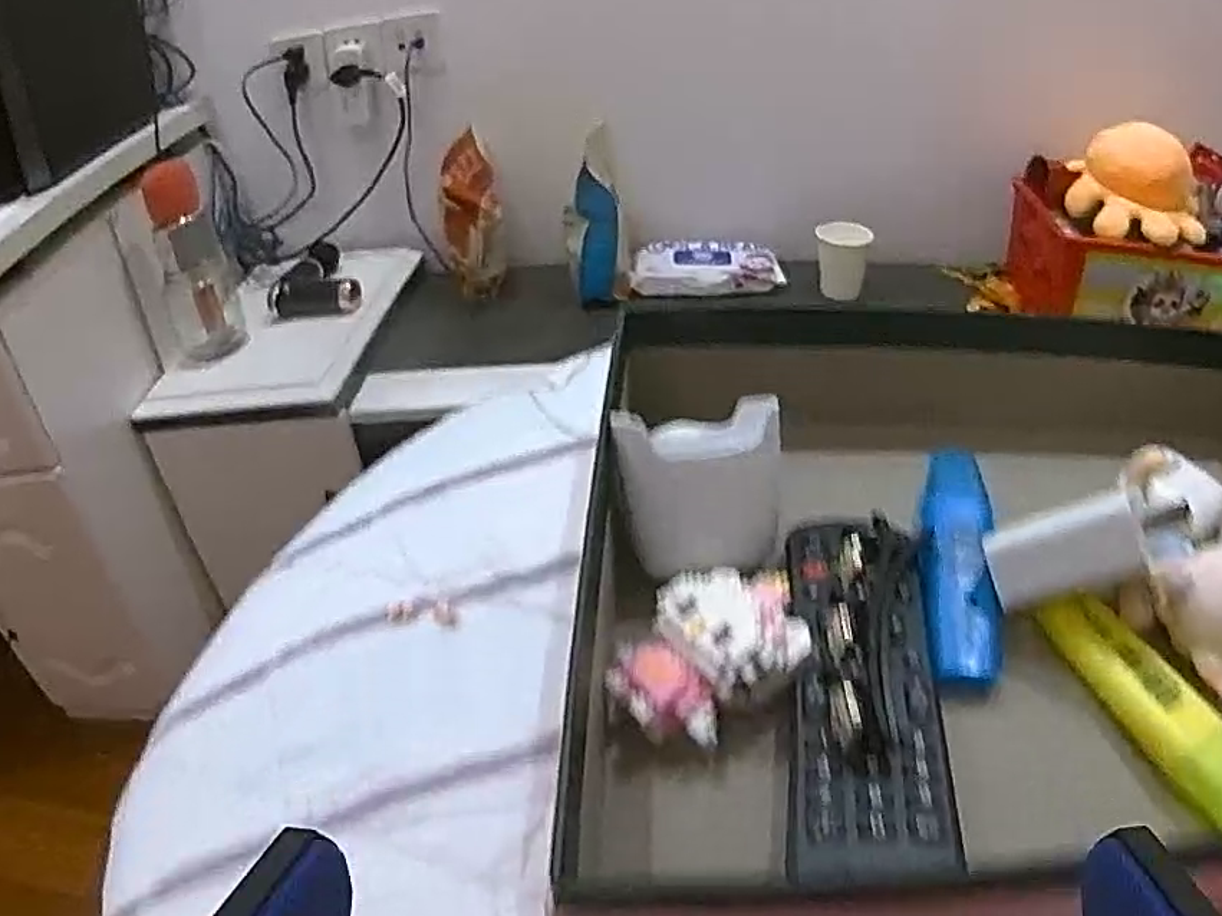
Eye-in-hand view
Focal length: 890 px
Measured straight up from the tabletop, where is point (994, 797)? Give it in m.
0.000 m
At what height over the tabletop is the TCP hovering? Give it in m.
0.097 m
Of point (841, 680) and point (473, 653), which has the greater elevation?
Point (841, 680)
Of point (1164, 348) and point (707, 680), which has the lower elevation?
Point (707, 680)
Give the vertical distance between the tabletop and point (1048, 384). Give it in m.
0.031 m
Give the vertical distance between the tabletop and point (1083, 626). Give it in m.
0.018 m
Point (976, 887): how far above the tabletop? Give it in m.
0.051 m
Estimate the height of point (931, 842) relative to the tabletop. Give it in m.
0.021 m
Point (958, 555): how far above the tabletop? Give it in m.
0.021 m
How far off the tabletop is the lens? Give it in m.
0.213 m
